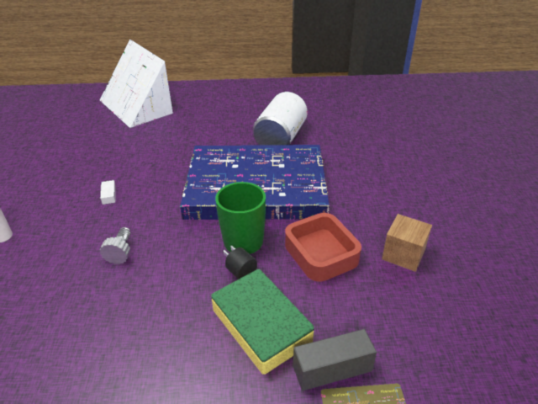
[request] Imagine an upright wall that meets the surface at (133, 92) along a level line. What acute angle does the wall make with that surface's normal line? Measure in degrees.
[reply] approximately 49°
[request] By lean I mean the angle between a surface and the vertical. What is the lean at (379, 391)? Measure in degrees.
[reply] approximately 90°
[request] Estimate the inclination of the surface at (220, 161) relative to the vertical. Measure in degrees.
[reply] approximately 90°
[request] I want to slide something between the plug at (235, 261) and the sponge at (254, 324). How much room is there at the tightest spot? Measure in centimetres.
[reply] approximately 1.4 centimetres
